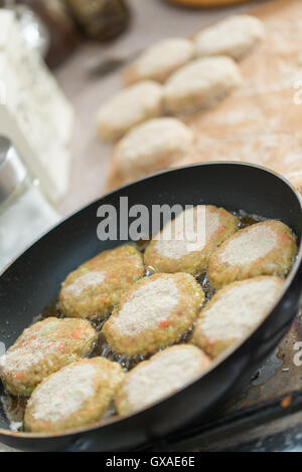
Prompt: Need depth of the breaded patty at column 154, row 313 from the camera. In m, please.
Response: 0.572 m

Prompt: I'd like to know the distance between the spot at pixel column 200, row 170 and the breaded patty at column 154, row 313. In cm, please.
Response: 14.7 cm

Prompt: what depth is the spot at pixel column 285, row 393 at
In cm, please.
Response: 53.2 cm

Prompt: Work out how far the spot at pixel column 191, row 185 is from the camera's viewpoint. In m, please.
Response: 0.671 m

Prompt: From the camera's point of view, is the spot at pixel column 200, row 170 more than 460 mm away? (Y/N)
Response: Y

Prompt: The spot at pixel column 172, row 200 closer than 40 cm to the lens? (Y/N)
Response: N

